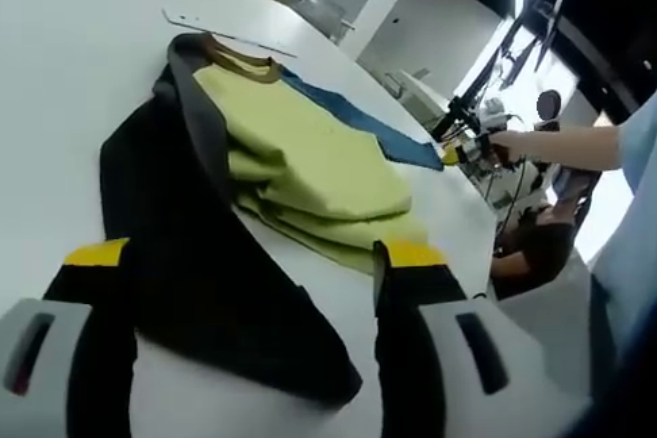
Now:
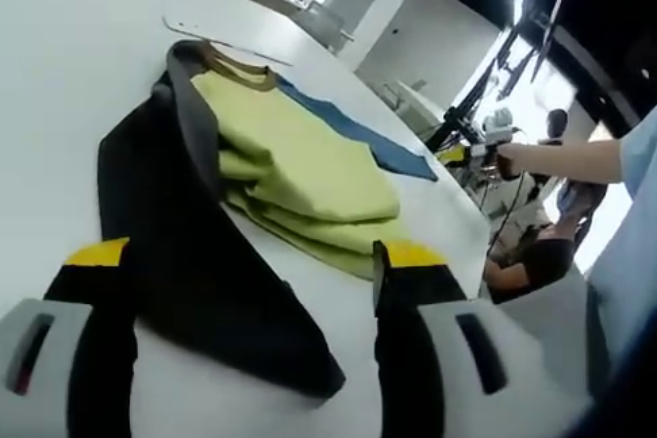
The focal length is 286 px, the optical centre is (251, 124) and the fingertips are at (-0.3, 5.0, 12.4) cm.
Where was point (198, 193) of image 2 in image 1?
[205, 195]
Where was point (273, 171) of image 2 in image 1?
[286, 171]
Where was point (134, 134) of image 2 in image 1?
[136, 134]
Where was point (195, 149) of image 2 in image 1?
[202, 149]
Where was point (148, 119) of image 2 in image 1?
[151, 119]
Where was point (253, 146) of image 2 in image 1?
[264, 145]
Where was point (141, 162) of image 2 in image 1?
[144, 163]
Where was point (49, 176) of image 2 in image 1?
[49, 184]
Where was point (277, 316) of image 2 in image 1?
[291, 322]
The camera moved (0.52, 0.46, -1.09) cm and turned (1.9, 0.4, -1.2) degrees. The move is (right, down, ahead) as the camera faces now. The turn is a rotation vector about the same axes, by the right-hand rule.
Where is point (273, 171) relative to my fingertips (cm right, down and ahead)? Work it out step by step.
Match in image 1: (286, 171)
Lens distortion: small
With the camera's turn undone = (286, 171) rotated by (-1.9, -0.4, 1.2) degrees = (283, 181)
Disparity in x = 283 - 273 = 10 px
Pixels from centre = 283 - 251 = 32 px
Depth = (focal length * move right - pixels from centre * move ahead) / disparity = (286 * 0.52 - 32 * (-1.09)) / 10 = (148.72 - (-34.88)) / 10 = 183.6 / 10 = 18.4 cm
Right of the camera = (x - centre x) * depth / focal length = (273 - 251) * 18.4 / 286 = 1.4 cm
Down from the camera = (y - centre y) * depth / focal length = (171 - 124) * 18.4 / 286 = 3.0 cm
Offset = (right, down, depth) - fingertips = (1.4, 3.0, 18.4) - (-0.3, 5.0, 12.4) = (1.7, -2.0, 6.0) cm
Is that point where the fingertips would close? no
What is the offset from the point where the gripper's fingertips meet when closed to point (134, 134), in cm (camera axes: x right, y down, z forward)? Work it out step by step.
Match in image 1: (136, 134)
Lens distortion: small
With the camera's turn undone = (136, 134) rotated by (-1.9, -0.4, 1.2) degrees = (133, 141)
Disparity in y = 141 - 134 = 7 px, too small to triangulate
Depth by eye: about 18.9 cm
Right of the camera: about -8.2 cm
Down from the camera: about 0.7 cm
Offset = (right, down, depth) - fingertips = (-8.2, 0.7, 18.9) - (-0.3, 5.0, 12.4) = (-7.9, -4.3, 6.5) cm
Is that point where the fingertips would close? no
